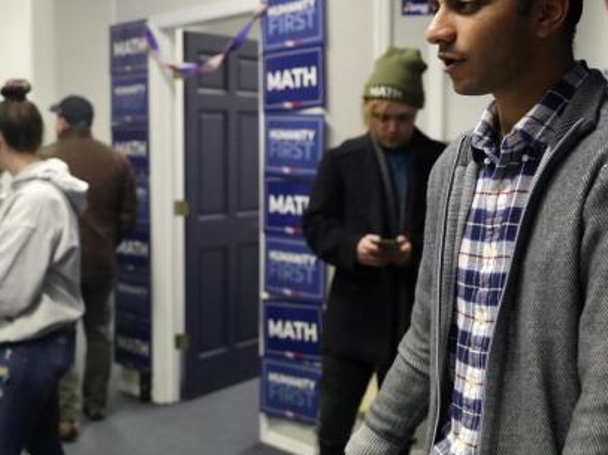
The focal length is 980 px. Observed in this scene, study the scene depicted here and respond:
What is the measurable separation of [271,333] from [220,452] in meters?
0.61

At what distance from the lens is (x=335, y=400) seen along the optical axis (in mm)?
3227

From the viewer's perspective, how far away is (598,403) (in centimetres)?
113

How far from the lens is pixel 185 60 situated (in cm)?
529

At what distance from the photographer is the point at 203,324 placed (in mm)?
5581

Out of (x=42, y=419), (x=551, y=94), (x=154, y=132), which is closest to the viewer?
(x=551, y=94)

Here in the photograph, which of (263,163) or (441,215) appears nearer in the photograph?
(441,215)

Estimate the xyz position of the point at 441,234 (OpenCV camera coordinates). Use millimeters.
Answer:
(190, 12, 1455)

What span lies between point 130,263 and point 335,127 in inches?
64.0

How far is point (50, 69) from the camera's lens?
10.0 metres

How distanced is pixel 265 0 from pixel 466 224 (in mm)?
3393

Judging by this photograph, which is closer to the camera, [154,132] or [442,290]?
[442,290]

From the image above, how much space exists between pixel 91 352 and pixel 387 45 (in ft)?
6.98

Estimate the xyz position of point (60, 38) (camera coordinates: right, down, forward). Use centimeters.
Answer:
(-290, -227, 1164)

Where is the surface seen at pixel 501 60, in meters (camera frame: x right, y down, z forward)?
(0.24, -0.20, 1.29)

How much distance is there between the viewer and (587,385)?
3.76 ft

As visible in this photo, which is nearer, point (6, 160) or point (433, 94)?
point (6, 160)

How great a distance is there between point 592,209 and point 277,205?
11.5ft

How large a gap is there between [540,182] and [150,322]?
4.31 meters

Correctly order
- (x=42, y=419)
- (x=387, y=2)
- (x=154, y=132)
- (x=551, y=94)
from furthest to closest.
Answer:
(x=154, y=132) → (x=387, y=2) → (x=42, y=419) → (x=551, y=94)

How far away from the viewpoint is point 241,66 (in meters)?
5.80

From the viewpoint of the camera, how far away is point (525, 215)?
1.24m

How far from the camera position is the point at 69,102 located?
193 inches
